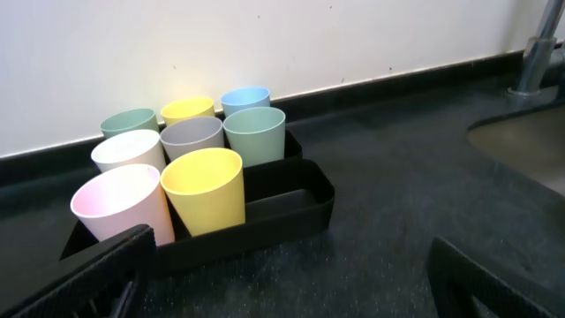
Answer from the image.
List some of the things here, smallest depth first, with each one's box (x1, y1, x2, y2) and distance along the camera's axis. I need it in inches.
- pink cup: [71, 164, 175, 246], 11.2 in
- yellow cup: [161, 148, 245, 236], 11.7 in
- blue cup: [223, 107, 285, 167], 12.9 in
- black plastic tray: [61, 160, 335, 276], 13.5 in
- white cup: [91, 130, 166, 172], 13.7 in
- gray cup: [161, 117, 224, 161], 14.6 in
- metal sink: [468, 106, 565, 196], 15.5 in
- green cup: [101, 109, 160, 139], 16.7 in
- yellow cup: [161, 97, 215, 126], 16.9 in
- blue cup: [221, 87, 270, 117], 17.1 in
- metal faucet: [508, 0, 565, 97], 18.6 in

